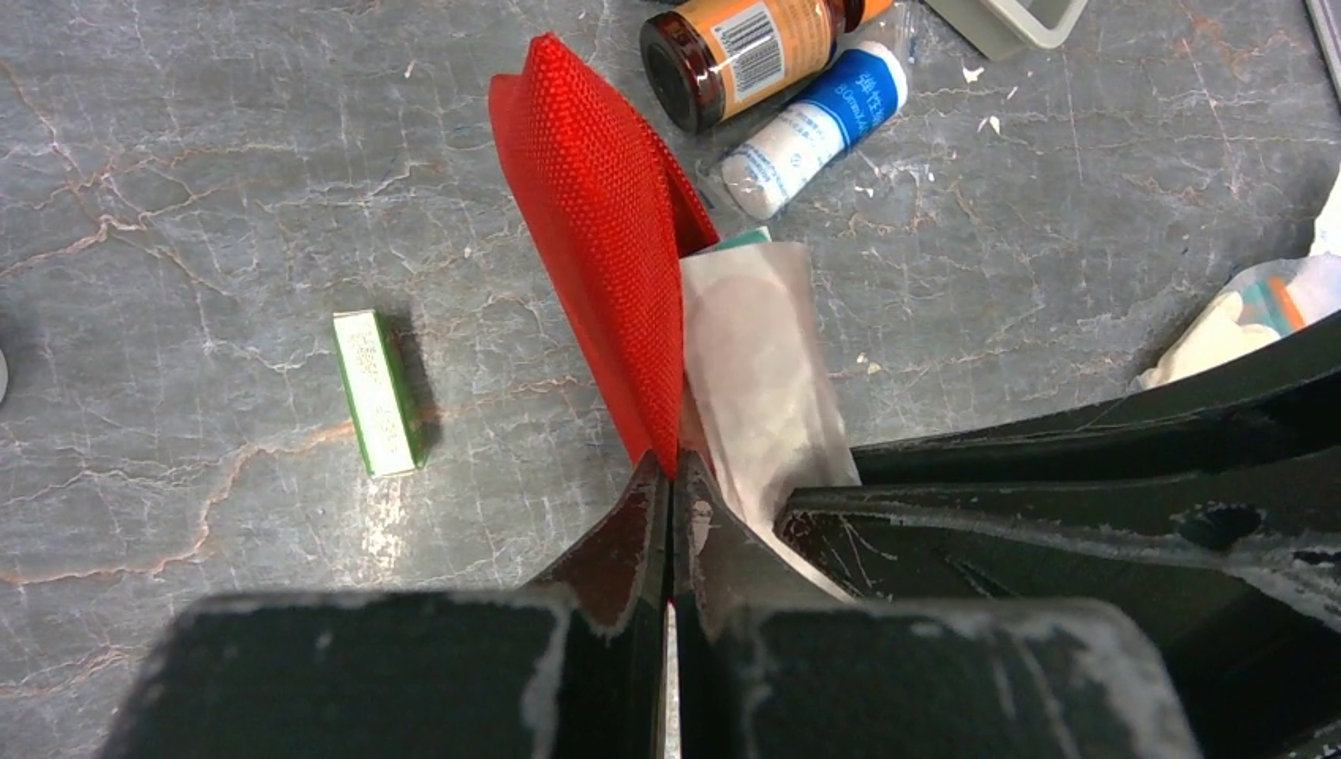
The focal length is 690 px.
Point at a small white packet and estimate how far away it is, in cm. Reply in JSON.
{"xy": [761, 386], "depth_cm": 14.6}
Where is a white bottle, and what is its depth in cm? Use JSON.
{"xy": [854, 95], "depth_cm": 26.6}
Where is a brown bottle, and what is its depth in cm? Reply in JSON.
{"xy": [728, 48], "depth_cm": 24.2}
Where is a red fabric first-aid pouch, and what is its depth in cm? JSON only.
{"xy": [608, 201], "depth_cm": 10.4}
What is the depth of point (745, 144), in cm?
26.4
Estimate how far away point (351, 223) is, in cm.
25.9
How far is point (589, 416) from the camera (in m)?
0.283
